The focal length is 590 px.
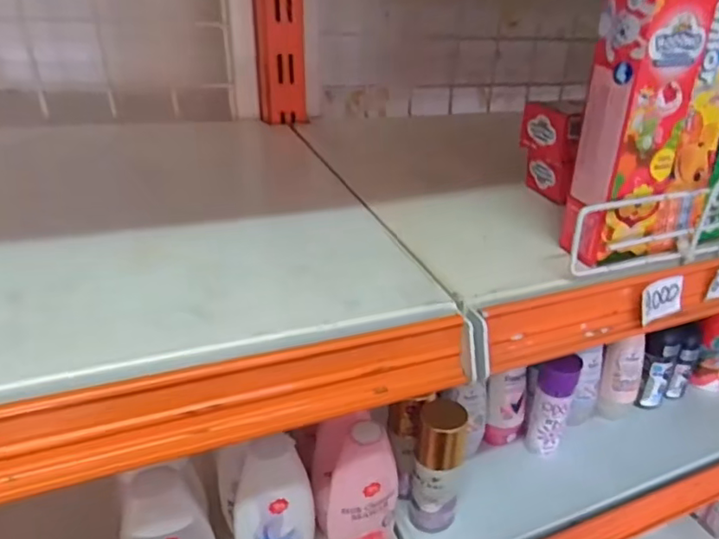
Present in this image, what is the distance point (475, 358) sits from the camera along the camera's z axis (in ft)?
0.929

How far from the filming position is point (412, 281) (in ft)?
1.011

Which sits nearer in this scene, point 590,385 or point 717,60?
point 717,60

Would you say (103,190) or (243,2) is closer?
(243,2)

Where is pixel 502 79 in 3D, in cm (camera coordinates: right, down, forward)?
(21.0, -27.5, 84.9)

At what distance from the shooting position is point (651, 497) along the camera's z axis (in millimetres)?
510

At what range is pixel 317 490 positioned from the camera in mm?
412

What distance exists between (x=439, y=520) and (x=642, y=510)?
20.9 centimetres

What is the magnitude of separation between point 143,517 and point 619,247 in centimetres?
31.3

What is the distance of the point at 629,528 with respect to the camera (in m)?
0.495

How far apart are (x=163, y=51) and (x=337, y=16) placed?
0.196 m

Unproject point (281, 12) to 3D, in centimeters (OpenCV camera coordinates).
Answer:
(-6.2, -21.7, 52.9)

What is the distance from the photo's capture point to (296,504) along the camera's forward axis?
380 mm

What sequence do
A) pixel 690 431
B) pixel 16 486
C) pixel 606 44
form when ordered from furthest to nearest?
pixel 690 431
pixel 606 44
pixel 16 486

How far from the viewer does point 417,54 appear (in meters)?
0.780

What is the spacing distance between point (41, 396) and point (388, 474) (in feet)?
0.746

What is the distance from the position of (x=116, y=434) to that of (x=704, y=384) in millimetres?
596

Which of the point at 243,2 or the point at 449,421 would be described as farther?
the point at 243,2

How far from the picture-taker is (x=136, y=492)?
33.7 centimetres

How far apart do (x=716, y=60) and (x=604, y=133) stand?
80 mm

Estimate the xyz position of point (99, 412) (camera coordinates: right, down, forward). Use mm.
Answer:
(-98, 55, 238)

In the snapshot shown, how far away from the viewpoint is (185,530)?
34.9 cm

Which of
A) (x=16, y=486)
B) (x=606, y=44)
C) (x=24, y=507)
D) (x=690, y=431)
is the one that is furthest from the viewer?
(x=690, y=431)
